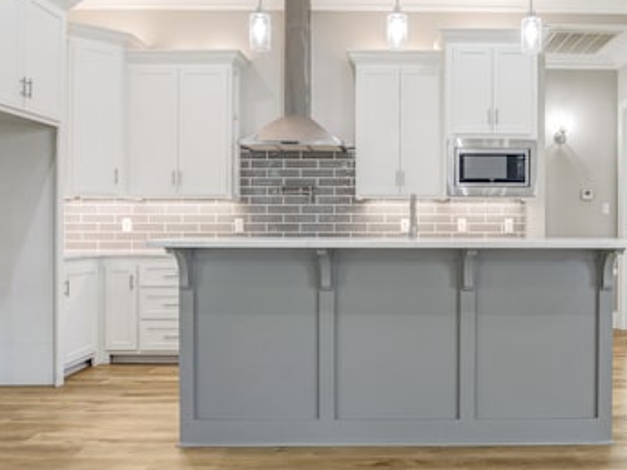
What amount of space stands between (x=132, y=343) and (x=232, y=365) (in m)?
2.32

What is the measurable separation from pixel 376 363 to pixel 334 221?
2489mm

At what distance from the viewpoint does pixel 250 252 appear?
9.94 feet

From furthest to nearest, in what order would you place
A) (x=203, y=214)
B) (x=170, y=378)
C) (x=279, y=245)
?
(x=203, y=214) > (x=170, y=378) > (x=279, y=245)

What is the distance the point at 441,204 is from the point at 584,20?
2.03 meters

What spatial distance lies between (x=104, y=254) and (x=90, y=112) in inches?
44.1

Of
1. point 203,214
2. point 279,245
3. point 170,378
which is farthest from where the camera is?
point 203,214

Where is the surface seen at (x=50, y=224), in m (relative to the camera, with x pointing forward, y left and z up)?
(4.39, 1.72, 0.07)

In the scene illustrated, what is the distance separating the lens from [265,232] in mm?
5459

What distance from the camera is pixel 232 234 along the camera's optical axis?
217 inches

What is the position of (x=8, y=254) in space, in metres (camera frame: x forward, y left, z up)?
(4.41, 1.99, -0.12)

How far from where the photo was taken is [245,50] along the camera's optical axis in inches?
215

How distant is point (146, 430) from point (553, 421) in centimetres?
209

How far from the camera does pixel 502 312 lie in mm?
2895

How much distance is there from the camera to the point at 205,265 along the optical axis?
309 cm

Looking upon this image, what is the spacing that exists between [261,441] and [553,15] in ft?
13.8

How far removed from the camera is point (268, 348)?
9.99ft

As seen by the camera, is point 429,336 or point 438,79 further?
point 438,79

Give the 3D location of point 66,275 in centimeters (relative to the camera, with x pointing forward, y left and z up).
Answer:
(460, 169, -28)

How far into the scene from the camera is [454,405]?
293 centimetres

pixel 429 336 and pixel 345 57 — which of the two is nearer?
pixel 429 336

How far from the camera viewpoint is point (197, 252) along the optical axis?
10.1 feet

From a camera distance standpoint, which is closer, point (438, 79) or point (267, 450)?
point (267, 450)
